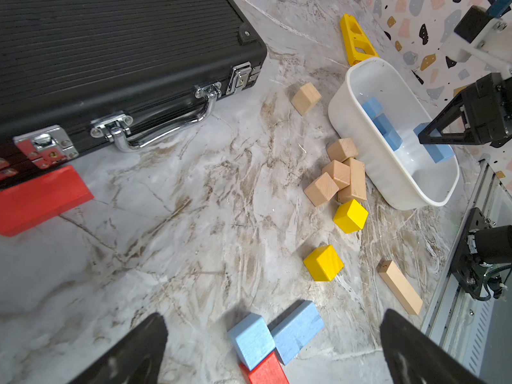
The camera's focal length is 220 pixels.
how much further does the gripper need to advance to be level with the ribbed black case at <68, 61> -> 134 millimeters
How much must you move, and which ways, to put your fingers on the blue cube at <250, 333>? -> 21 millimeters to the left, then 101 millimeters down, then 60 millimeters forward
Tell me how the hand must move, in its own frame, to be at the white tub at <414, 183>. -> 201 millimeters to the right, then 31 millimeters down, then 221 millimeters forward
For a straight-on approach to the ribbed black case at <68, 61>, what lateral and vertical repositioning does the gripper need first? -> 160 millimeters to the left, then 102 millimeters up
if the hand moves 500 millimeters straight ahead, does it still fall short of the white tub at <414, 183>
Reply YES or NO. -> NO
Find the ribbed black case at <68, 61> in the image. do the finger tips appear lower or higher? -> lower
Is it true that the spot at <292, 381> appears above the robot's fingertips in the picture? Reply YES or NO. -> NO
